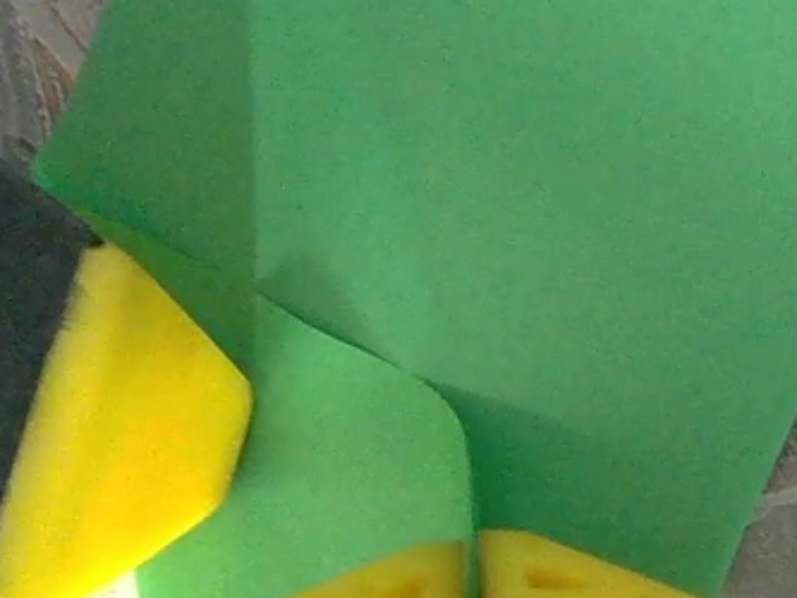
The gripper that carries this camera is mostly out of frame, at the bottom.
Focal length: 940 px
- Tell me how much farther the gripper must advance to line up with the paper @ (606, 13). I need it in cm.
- 3.2 centimeters.
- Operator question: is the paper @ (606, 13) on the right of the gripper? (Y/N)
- Y.
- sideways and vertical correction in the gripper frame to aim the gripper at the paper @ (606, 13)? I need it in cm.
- Right: 1.4 centimeters; up: 5.0 centimeters.
